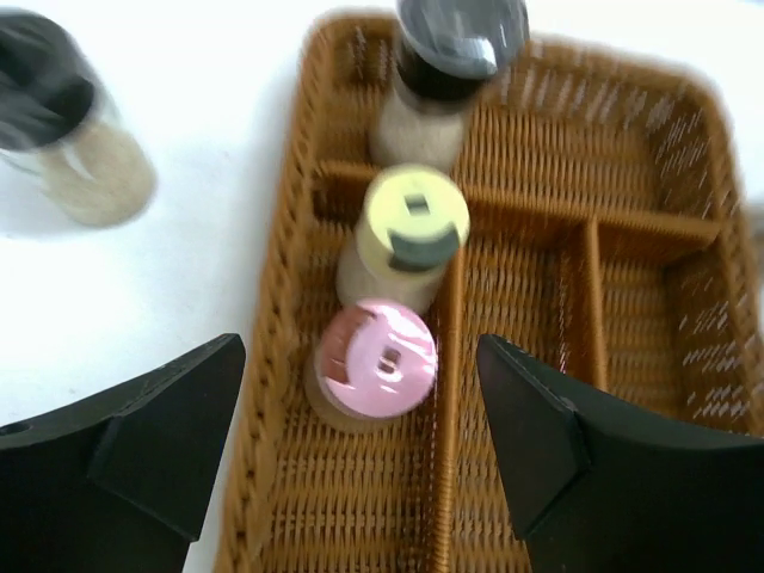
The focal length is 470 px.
Ignoring sideways offset, the pink-capped jar at <373, 367> is ahead of the fingertips along the tool axis by 12 mm.
Compared with the fingertips, the wicker tray at <614, 303> sits off to the side by 175 mm to the right.
Taken left-right from the claw, the pink-capped jar at <373, 367> is located 5 mm to the right.
Looking down the gripper's axis, the fingertips are behind the wicker tray at <614, 303> by 119 mm.
